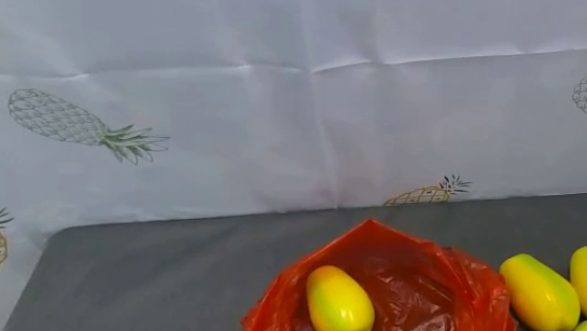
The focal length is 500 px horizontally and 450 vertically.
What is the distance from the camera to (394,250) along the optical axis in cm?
63.7

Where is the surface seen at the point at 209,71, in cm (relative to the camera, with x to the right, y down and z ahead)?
(-8.2, -10.4, 53.3)

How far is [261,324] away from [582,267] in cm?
36.5

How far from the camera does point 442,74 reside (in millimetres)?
521

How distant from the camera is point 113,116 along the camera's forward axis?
0.585 meters

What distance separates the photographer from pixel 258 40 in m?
0.493

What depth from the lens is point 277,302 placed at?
511 mm

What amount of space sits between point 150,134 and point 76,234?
0.250 m

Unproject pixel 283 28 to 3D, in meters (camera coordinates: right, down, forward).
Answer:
(-0.007, -0.140, 0.477)

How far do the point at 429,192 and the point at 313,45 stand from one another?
30.8 cm

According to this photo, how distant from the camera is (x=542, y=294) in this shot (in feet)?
1.583

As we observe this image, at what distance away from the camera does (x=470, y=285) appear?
1.666ft

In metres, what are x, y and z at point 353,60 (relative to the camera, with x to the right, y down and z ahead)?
(0.061, -0.117, 0.504)

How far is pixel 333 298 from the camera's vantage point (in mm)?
533

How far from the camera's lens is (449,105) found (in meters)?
0.559
